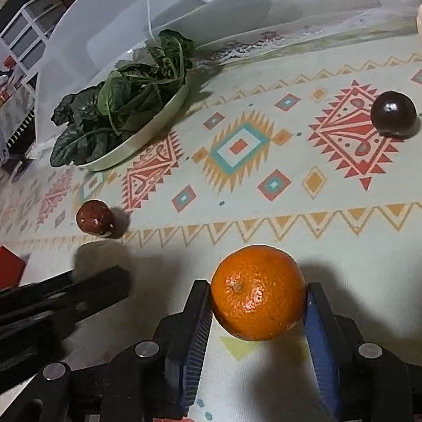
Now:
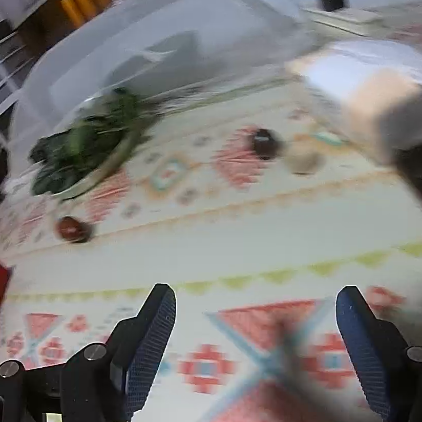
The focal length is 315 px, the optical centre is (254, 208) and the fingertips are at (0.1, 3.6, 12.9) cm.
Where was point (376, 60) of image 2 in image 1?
out of view
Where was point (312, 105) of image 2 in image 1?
out of view
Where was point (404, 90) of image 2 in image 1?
out of view
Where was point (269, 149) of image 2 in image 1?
[398, 123]
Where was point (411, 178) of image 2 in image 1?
out of view
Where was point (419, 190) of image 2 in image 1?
out of view
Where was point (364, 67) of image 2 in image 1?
out of view
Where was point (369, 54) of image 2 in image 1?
out of view
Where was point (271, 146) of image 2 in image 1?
[402, 119]
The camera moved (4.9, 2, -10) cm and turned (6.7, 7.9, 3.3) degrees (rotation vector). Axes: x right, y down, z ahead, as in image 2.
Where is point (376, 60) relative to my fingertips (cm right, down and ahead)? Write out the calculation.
Same point in image 1: out of view, so can't triangulate
Depth: about 22.4 cm
Right of the camera: about 10.1 cm
Down from the camera: about -12.1 cm
From the fingertips = (right, down, depth) - fingertips = (10.1, -12.1, 22.4) - (0.1, 3.6, 12.9) = (10.0, -15.7, 9.5) cm
If I closed now, would that point be between the fingertips? no
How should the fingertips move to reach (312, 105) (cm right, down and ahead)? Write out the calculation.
Same point in image 1: out of view, so can't triangulate
Depth: about 28.8 cm
Right of the camera: about 5.6 cm
Down from the camera: about -9.9 cm
From the fingertips = (right, down, depth) - fingertips = (5.6, -9.9, 28.8) - (0.1, 3.6, 12.9) = (5.5, -13.5, 15.9) cm
If I closed now, would that point be between the fingertips? no
